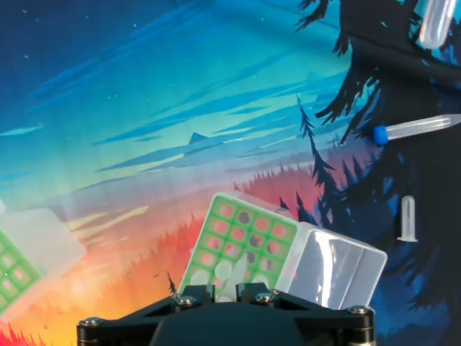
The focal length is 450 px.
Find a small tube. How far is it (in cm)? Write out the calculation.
Pixel: (433, 17)
Endpoints: (426, 13), (451, 19)
Apparent size = sqrt((451 - 426)^2 + (19 - 13)^2) = 26 px
Physical size ≈ 2.8 cm
Distance = focal length * physical size / apparent size = 450 * 2.8 / 26 = 48.5 cm
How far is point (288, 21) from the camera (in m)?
0.543
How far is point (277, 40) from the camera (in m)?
0.547
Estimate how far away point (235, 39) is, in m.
0.554
